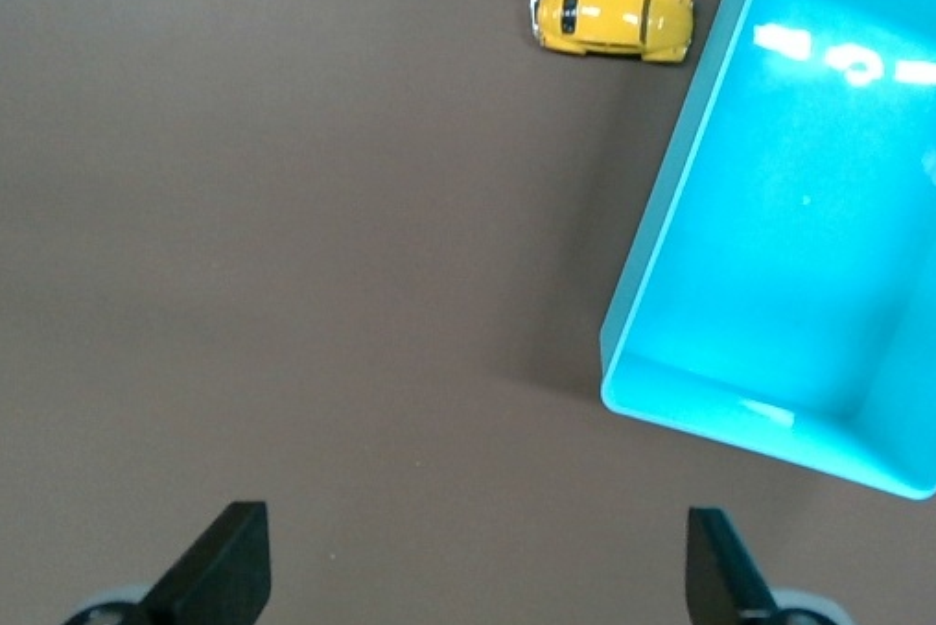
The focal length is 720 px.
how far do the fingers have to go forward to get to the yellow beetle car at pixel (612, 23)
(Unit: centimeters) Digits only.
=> 32.4
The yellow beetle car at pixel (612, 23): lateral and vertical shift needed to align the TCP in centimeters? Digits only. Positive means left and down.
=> [-6.7, -18.0]
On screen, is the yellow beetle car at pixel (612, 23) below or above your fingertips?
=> above
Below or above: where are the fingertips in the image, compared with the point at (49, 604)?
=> above
